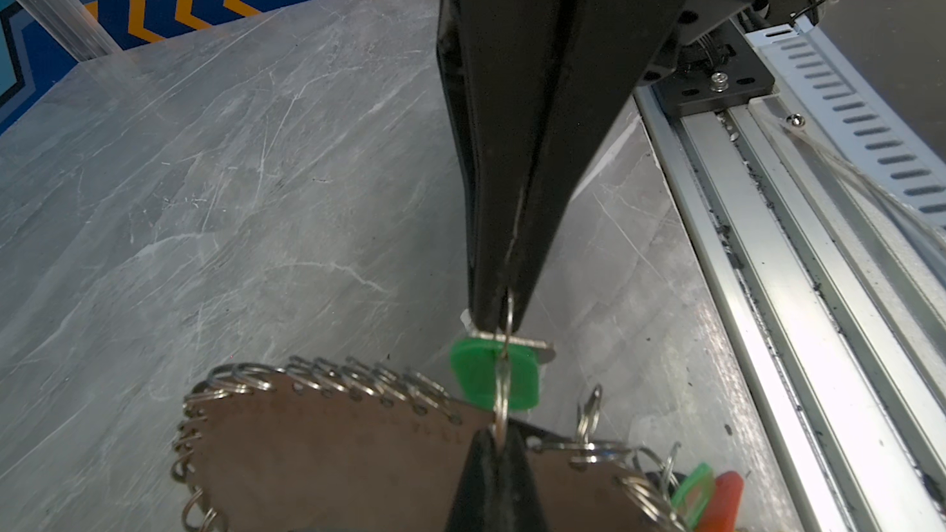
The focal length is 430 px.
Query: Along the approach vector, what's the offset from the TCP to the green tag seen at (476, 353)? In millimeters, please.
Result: 12 millimeters
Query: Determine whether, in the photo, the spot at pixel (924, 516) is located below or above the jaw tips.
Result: below
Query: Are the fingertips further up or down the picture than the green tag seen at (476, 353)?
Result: down
